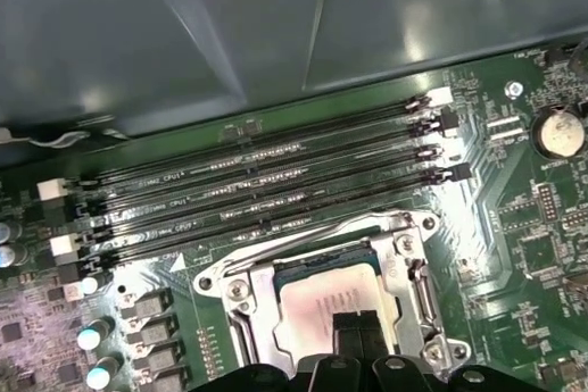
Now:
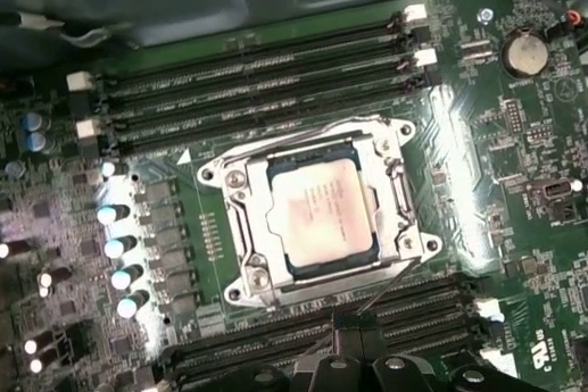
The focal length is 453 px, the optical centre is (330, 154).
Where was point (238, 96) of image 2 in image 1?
[238, 192]
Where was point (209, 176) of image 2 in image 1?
[208, 285]
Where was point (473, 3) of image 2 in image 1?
[500, 77]
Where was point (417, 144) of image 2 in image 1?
[442, 239]
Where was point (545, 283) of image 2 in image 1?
[585, 388]
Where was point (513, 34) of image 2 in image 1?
[546, 111]
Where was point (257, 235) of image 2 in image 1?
[264, 353]
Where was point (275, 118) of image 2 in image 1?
[282, 217]
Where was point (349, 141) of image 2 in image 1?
[366, 241]
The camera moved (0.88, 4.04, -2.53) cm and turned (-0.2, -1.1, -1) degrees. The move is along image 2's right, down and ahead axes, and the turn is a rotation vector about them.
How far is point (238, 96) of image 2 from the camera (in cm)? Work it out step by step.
In image 1: (238, 192)
Lens distortion: small
Corrected for the turn = (238, 192) rotated by (0.2, 1.1, 1) degrees = (246, 189)
Shift in y = 189 - 96 = 93 px
Pixels from centre = 189 - 154 = 35 px
Depth = (focal length × move down - pixels from centre × move ahead) / shift = (453 × 4.04 - 35 × (-2.53)) / 93 = (1830.12 - (-88.55)) / 93 = 1918.67 / 93 = 20.6 cm
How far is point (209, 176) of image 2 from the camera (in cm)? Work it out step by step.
In image 1: (208, 285)
Lens distortion: small
Corrected for the turn = (208, 285) rotated by (0.2, 1.1, 1) degrees = (215, 281)
Shift in y = 281 - 176 = 105 px
Pixels from centre = 281 - 154 = 127 px
Depth = (focal length × move down - pixels from centre × move ahead) / shift = (453 × 4.04 - 127 × (-2.53)) / 105 = (1830.12 - (-321.31)) / 105 = 2151.43 / 105 = 20.5 cm
